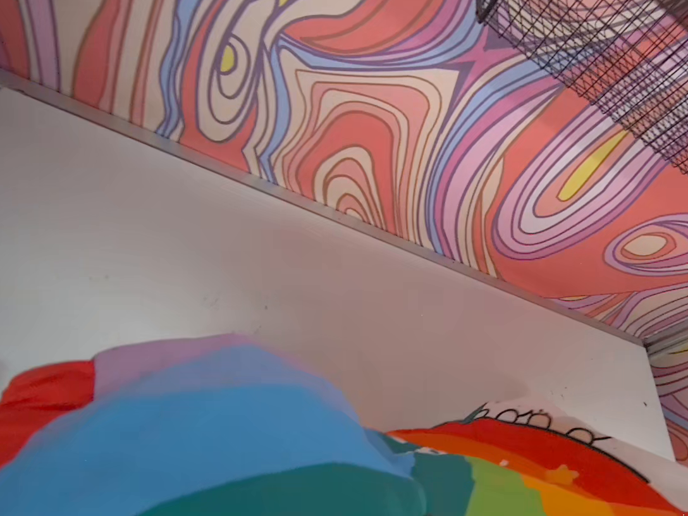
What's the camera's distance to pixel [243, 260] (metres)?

0.559 metres from the camera.

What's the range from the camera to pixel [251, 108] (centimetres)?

57.8 centimetres from the camera.

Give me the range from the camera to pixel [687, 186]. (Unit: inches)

About 22.3 inches.

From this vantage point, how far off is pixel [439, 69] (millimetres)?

It's about 510 millimetres away.

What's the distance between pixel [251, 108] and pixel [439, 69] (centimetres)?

Around 23.8 centimetres, point to point.

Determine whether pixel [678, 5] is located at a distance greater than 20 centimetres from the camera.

Yes.

